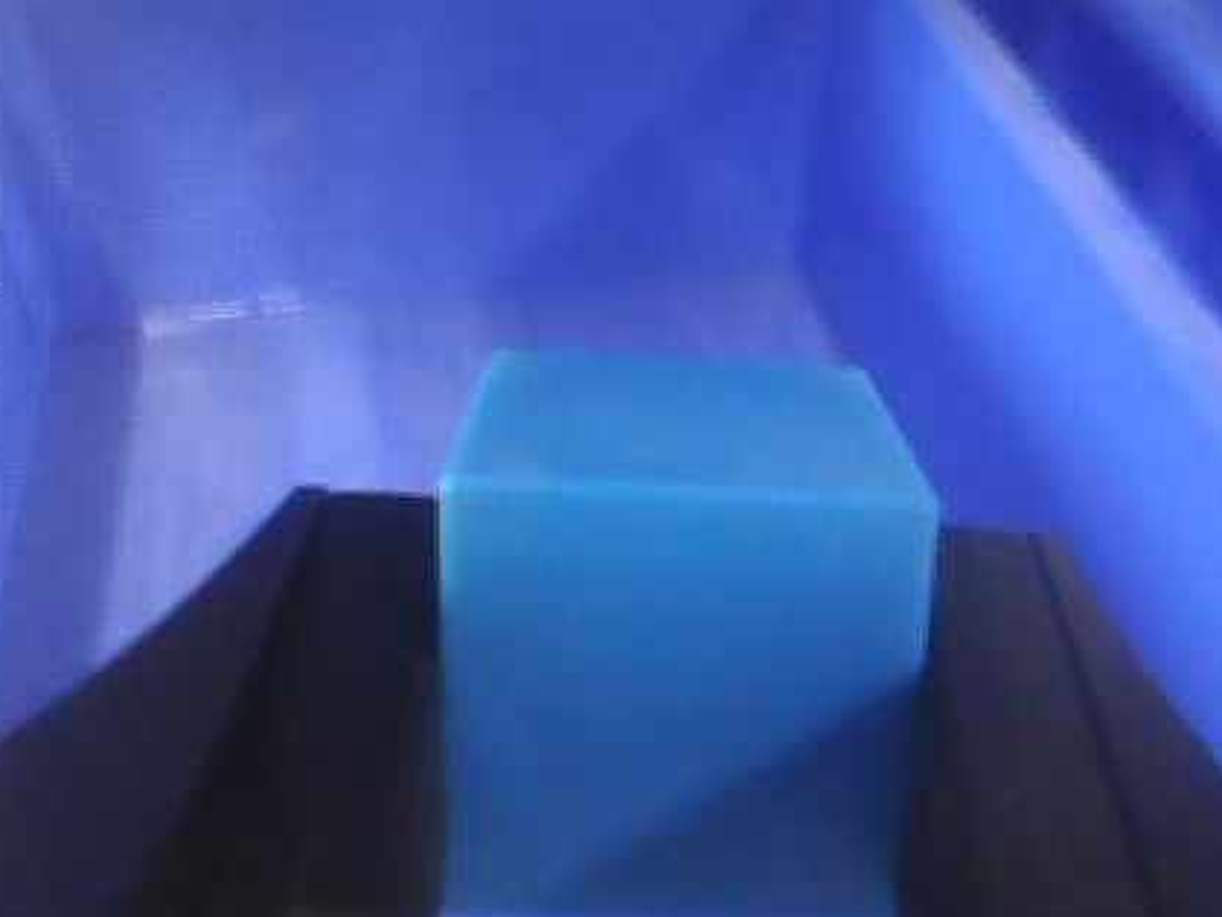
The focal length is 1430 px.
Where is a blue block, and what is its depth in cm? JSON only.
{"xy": [685, 662], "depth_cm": 9.8}
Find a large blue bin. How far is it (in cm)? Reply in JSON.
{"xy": [187, 254], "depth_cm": 56.0}
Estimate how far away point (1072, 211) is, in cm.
37.3
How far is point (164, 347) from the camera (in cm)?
56.8
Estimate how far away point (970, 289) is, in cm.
43.7
